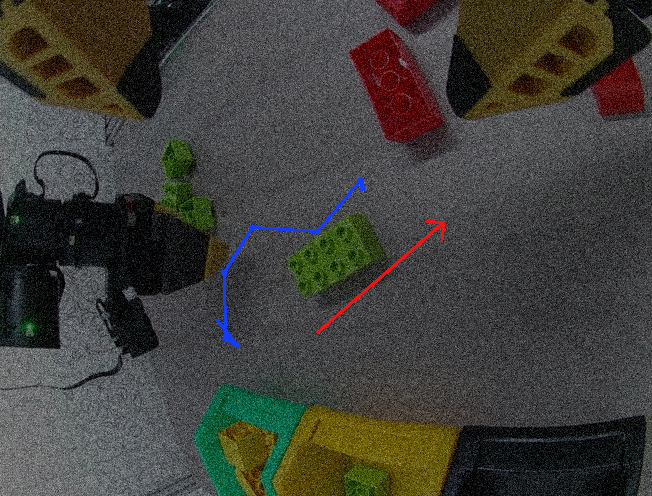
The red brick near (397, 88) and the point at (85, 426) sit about 700 millimetres from each other.
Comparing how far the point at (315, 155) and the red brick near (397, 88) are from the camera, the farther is the point at (315, 155).
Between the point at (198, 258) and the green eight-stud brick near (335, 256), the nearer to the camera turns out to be the green eight-stud brick near (335, 256).
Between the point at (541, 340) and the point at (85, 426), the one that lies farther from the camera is the point at (85, 426).
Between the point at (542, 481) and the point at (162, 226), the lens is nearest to the point at (542, 481).
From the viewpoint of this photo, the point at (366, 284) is 231 millimetres away.
